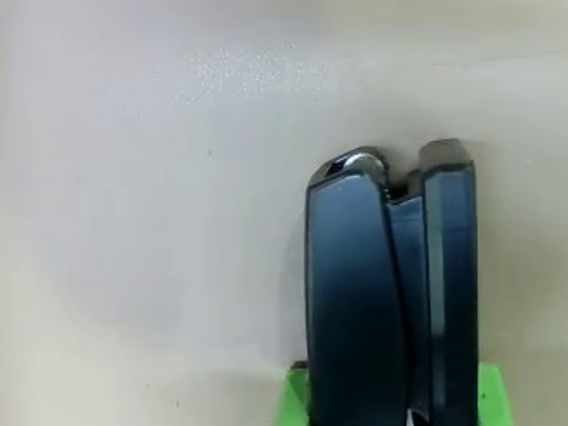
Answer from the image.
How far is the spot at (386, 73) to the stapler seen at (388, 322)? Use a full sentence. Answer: The real-world distance between the spot at (386, 73) and the stapler seen at (388, 322) is approximately 56 mm.
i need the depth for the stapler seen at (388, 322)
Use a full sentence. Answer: The stapler seen at (388, 322) lies at roughly 119 mm from the camera.
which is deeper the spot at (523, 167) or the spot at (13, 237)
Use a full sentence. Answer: Between the spot at (523, 167) and the spot at (13, 237), the more distant from the lens is the spot at (13, 237).
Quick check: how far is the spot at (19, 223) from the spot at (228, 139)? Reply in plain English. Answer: Straight-line distance, the spot at (19, 223) to the spot at (228, 139): 63 mm.
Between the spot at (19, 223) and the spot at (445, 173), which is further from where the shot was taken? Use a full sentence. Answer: Measured from the camera, the farther of the spot at (445, 173) and the spot at (19, 223) is the spot at (19, 223).
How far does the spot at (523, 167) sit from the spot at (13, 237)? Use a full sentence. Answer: A string stretched from the spot at (13, 237) to the spot at (523, 167) would measure 133 mm.
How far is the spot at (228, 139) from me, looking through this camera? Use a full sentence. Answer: The estimated depth of the spot at (228, 139) from the camera is 147 mm.
